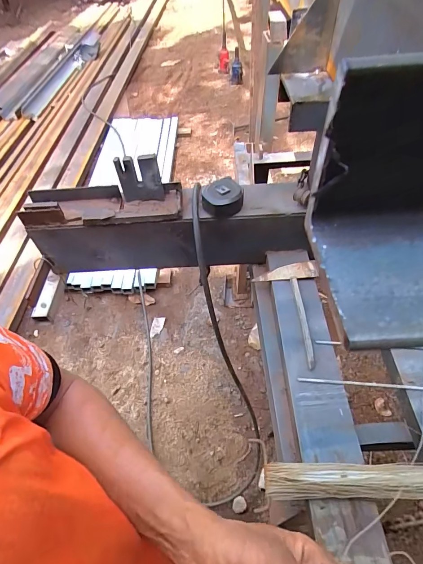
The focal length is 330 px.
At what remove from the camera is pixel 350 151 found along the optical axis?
92 millimetres

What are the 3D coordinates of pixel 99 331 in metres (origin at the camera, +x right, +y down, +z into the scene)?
(-0.573, 0.255, 1.701)

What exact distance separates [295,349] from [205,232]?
32.0cm

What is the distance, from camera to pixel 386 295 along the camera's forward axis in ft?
0.30

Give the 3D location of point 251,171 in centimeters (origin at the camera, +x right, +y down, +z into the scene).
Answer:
(13.4, -37.0, 110.8)

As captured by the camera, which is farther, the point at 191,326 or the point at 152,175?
the point at 191,326

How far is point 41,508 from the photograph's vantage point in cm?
20.6

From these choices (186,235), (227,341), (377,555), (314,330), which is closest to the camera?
(377,555)

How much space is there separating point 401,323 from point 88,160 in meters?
2.78

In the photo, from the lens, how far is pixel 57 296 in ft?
6.06

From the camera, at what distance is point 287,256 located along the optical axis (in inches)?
32.25

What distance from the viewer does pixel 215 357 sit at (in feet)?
5.11

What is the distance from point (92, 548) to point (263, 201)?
2.158 feet

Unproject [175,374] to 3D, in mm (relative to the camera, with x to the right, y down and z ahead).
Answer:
(-162, 422, 1506)

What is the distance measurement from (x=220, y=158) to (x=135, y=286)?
1377 millimetres

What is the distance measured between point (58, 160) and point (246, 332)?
2024 millimetres

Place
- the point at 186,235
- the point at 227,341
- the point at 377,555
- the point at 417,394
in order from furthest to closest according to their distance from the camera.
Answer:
1. the point at 227,341
2. the point at 186,235
3. the point at 417,394
4. the point at 377,555

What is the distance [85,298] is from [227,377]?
0.90 meters

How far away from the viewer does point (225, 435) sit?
133.8cm

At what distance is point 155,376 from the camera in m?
1.51

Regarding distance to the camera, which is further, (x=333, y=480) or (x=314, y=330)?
(x=314, y=330)

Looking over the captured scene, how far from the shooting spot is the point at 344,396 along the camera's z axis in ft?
1.95

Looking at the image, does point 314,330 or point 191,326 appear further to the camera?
point 191,326
